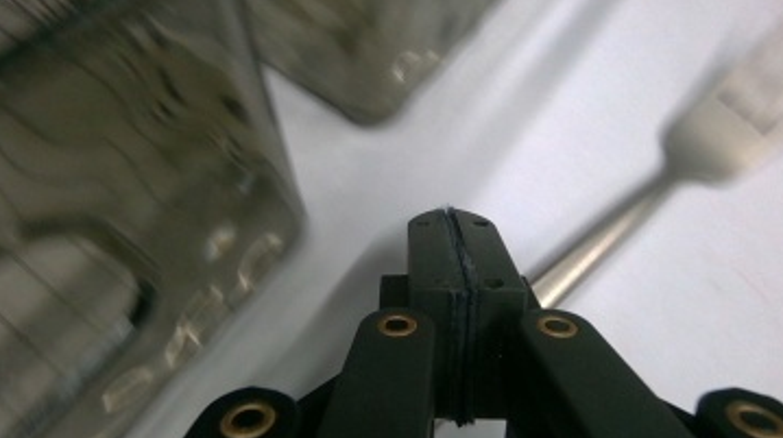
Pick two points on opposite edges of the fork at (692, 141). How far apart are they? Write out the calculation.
Actual size ≈ 2.1 cm
Opposite edges: (674, 120), (725, 179)
Size in the image = √((725 − 674)² + (179 − 120)²) = 78 px
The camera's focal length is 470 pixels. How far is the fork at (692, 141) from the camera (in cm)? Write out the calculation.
Depth = focal length × actual size ÷ size in the image = 470 × 2.1 ÷ 78 = 12.7 cm
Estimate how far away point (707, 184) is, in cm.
12.5
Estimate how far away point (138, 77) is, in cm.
5.1
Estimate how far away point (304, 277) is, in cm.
11.2
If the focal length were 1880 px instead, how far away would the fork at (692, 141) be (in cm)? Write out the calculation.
Depth = focal length × actual size ÷ size in the image = 1880 × 2.1 ÷ 78 = 50.6 cm
